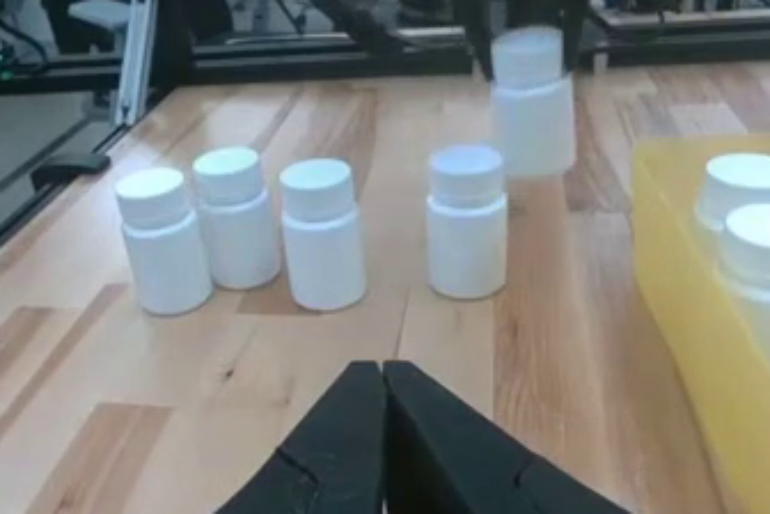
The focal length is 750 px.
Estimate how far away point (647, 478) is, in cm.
27.2
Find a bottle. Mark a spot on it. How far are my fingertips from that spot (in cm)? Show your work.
Where the fingertips would meet: pixel (386, 388), depth ~ 10.9 cm
Bottle: pixel (173, 287), depth ~ 39.2 cm
Ahead = object depth - fingertip depth = 39.2 - 10.9 = 28.3 cm
Right of the fingertips ~ -8.5 cm
Down from the fingertips ~ -0.5 cm
Total distance = sqrt(ahead**2 + right**2 + down**2) = sqrt(28.3**2 + (-8.5)**2 + (-0.5)**2) = 29.6 cm
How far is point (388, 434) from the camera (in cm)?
8.4
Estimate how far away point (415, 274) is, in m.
0.410
